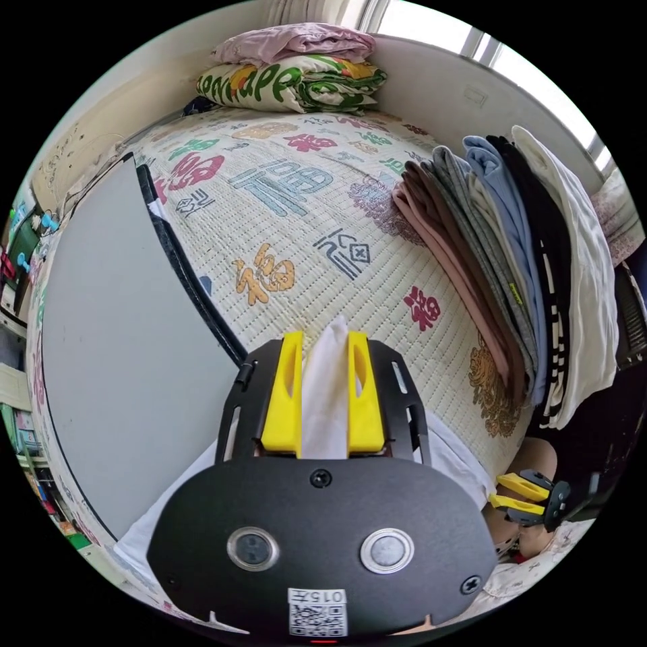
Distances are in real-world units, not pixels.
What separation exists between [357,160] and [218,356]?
0.641 m

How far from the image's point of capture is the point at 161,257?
0.822 feet

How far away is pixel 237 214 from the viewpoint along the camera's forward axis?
31.4 cm

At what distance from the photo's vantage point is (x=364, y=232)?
1.106ft

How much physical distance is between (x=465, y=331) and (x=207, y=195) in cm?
62.8

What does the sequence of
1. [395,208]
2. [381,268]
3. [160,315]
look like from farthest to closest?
1. [395,208]
2. [381,268]
3. [160,315]

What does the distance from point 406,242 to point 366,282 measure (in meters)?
0.144

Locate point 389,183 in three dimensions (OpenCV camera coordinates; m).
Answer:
(0.177, -0.402, 0.410)

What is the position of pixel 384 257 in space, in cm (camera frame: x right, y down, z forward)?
(10.9, -13.4, 32.4)

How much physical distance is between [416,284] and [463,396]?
0.220 meters

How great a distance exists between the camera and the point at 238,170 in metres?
0.363

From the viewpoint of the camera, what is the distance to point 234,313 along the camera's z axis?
259mm

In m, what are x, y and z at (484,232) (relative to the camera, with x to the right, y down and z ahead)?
(0.301, -0.185, 0.254)

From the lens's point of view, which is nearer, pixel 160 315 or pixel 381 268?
pixel 160 315

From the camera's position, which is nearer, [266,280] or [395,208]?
[266,280]

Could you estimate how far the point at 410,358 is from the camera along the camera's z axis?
277mm

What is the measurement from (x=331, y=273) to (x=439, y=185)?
0.970 feet

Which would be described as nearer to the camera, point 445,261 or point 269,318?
point 269,318

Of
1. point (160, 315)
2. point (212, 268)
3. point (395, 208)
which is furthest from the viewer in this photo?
point (395, 208)

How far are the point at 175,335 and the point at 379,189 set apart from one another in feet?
1.754

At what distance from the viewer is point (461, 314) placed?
0.315m

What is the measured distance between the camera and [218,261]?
27.8 cm
